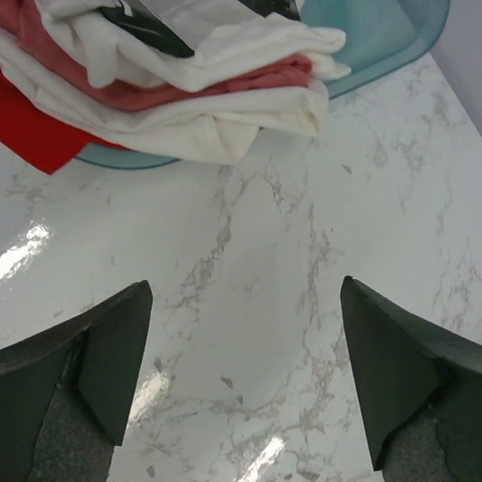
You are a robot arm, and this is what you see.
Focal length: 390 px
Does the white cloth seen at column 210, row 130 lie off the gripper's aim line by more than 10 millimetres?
yes
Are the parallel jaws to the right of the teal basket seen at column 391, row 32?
no
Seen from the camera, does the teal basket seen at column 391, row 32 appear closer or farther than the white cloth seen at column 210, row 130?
farther
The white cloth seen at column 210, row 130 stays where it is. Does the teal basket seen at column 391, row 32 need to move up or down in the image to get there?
down
